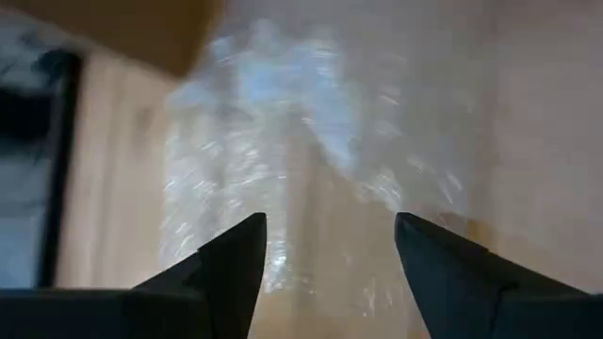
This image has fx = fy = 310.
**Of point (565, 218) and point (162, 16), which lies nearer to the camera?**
Point (565, 218) is nearer.

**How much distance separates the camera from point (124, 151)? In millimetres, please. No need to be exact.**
Close to 385 mm.

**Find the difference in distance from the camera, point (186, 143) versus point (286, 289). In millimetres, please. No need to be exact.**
Something like 74 mm.

